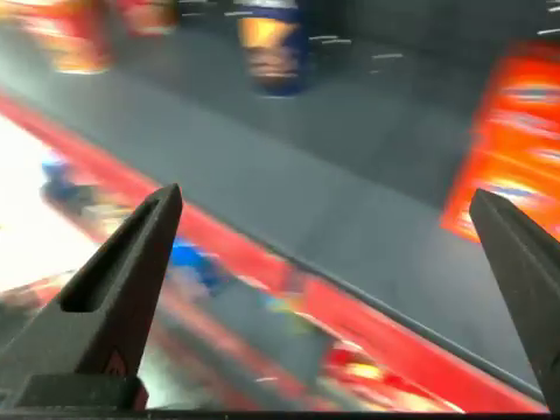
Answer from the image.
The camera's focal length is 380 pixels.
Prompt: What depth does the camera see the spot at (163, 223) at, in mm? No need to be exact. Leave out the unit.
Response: 110

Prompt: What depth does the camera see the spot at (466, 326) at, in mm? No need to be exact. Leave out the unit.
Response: 289

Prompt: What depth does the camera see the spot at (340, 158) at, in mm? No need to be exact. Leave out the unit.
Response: 410

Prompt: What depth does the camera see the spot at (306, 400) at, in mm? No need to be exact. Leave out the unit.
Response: 637

